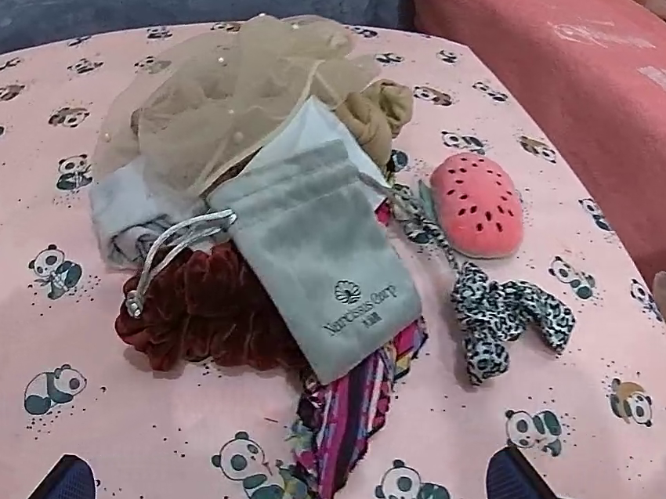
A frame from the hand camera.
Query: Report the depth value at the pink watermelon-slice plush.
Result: The depth is 10 in.
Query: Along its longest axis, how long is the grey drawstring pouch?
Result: About 4 in.
